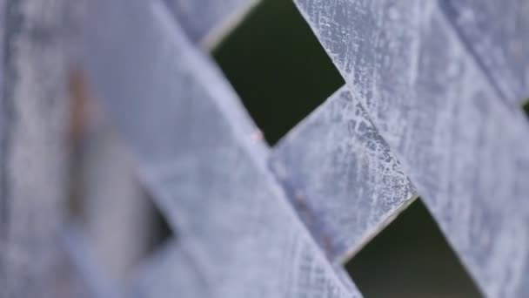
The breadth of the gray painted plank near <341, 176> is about 0.04 metres.
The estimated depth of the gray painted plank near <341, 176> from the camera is 0.27 metres.
